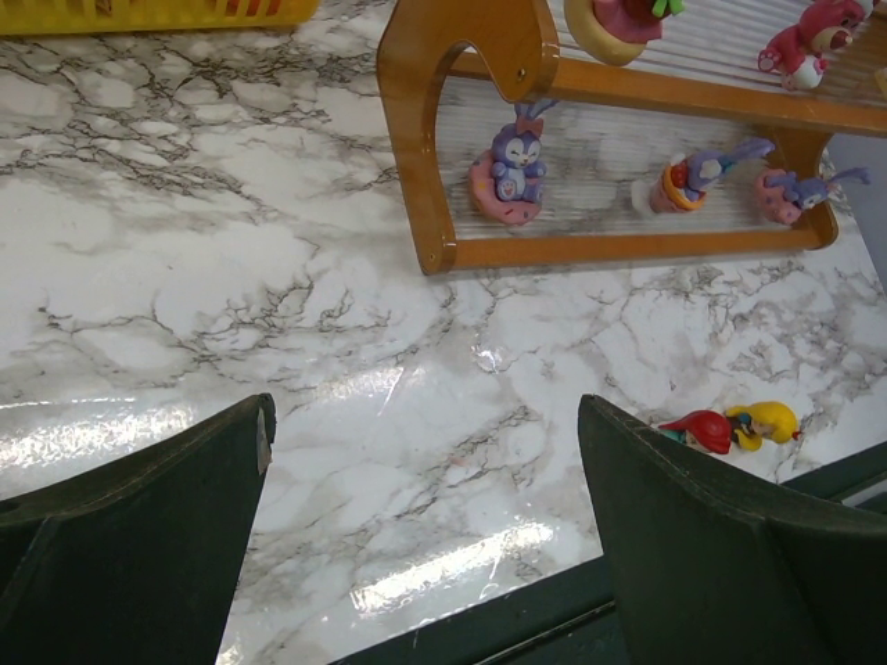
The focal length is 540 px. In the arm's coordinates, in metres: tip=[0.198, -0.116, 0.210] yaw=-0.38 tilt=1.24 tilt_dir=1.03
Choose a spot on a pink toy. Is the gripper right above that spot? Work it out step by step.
Pink toy: pixel (826, 24)
Where the gripper would land: (296, 470)
Offset right in the picture ≈ 0.273 m
Offset up in the picture ≈ 0.272 m
Picture right, in the arm's axes = (cos(yaw), sin(yaw)) = (cos(-0.38), sin(-0.38)) = (0.929, -0.371)
Picture up, in the arm's axes = (-sin(yaw), cos(yaw)) = (0.371, 0.929)
Move = offset right * picture right + offset up * picture up = 0.273 * (0.929, -0.371) + 0.272 * (0.371, 0.929) = (0.355, 0.151) m
Goal = tip + move = (0.198, -0.116) + (0.355, 0.151) = (0.553, 0.035) m
Length of the move = sqrt(0.355^2 + 0.151^2) = 0.386 m
Lined up (within 0.02 m)? 0.386 >= 0.02, so no
